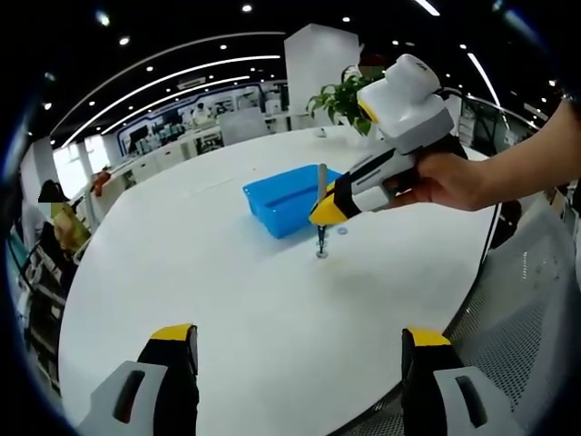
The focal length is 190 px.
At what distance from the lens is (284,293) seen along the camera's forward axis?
0.22 metres

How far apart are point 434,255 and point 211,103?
19.562 feet

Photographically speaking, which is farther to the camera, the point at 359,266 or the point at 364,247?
the point at 364,247

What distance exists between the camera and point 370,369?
5.52 inches

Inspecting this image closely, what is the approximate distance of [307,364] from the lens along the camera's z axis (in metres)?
0.15

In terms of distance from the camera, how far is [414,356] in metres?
0.06

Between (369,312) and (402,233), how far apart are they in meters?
0.16

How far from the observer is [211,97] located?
391.2cm

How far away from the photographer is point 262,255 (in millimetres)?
270

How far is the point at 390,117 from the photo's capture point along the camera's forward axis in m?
0.11

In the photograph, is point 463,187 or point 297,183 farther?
point 297,183

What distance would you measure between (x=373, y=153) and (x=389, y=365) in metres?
0.23

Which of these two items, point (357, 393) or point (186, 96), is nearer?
point (357, 393)

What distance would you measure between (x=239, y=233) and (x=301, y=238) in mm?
109

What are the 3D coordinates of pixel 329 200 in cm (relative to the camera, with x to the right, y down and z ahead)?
(2.9, -3.6, 19.5)

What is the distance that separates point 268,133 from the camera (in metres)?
1.65

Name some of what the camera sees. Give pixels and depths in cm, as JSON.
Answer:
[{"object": "tweezers", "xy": [321, 179], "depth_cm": 20.2}, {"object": "washer", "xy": [320, 255], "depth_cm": 26.2}]

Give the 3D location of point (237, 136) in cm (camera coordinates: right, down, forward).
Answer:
(-56.3, -86.3, 145.9)
